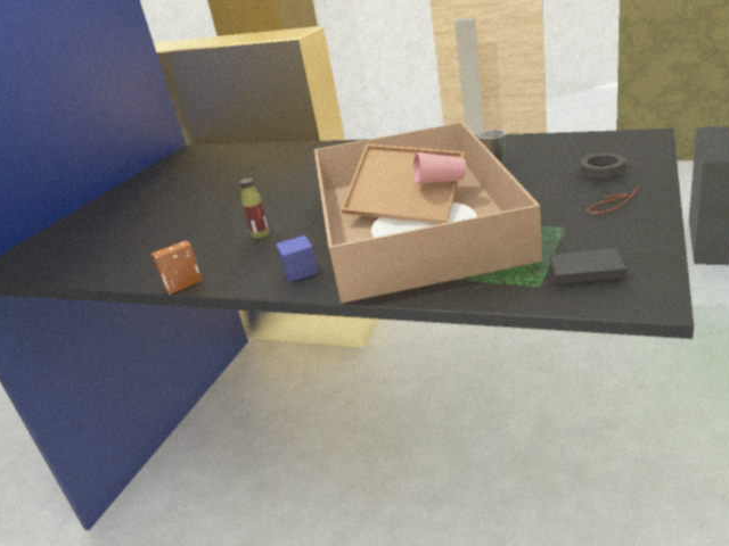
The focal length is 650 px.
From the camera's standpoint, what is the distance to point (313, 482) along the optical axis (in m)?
2.058

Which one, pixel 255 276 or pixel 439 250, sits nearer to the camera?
pixel 439 250

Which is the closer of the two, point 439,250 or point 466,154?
point 439,250

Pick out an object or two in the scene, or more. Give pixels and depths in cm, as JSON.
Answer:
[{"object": "box", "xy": [587, 266], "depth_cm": 116.0}, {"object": "tray", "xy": [398, 188], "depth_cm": 153.1}]

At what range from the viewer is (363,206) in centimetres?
151.3

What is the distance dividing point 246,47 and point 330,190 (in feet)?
2.328

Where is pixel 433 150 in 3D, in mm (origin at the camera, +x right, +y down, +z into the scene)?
(169, -300, 1573)

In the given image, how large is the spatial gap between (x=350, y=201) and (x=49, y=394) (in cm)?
107.4

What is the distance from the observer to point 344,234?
1.497 m

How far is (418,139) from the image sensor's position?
172.1 cm

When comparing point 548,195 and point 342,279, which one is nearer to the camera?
point 342,279

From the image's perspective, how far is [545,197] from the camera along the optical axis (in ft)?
4.928

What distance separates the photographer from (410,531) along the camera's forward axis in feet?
6.000

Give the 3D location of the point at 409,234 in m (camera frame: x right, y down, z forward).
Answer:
(0.083, -0.071, 1.188)

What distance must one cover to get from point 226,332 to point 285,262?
1438 millimetres

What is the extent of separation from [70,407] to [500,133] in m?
1.477

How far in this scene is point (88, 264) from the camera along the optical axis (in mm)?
1601

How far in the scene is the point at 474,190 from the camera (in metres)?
1.596
